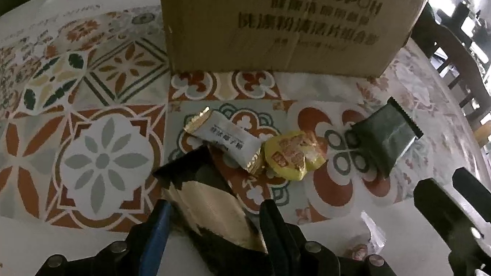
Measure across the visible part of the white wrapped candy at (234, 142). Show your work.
True size ≈ 5.1 cm
Opposite edges: (195, 117), (258, 158)
Size in pixels = √((258 − 195)² + (158 − 117)²) = 75 px
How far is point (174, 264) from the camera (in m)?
0.11
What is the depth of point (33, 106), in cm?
16.6
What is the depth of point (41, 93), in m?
0.17
